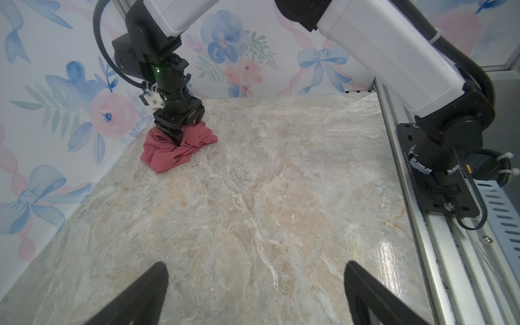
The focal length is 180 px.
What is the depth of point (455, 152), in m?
0.255
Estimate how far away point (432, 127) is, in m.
0.264
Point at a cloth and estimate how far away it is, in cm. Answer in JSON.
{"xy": [163, 156], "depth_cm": 44.7}
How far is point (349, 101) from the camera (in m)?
0.496
